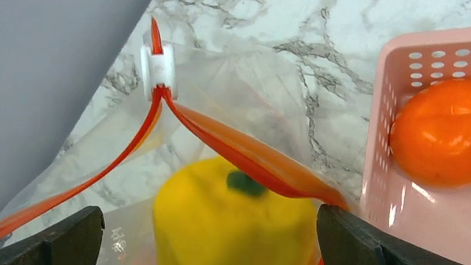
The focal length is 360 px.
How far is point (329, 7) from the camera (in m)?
0.382
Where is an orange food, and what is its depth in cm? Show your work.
Pixel: (454, 133)
Edge pixels: (437, 84), (470, 182)
Size in the image = sqrt((470 - 437)**2 + (182 - 84)**2) = 103 px
Real size ~ 7.6 cm
Distance = focal length * real size / size in the image = 360 * 7.6 / 103 = 26.6 cm
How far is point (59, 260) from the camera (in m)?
0.107
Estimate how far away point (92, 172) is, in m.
0.505
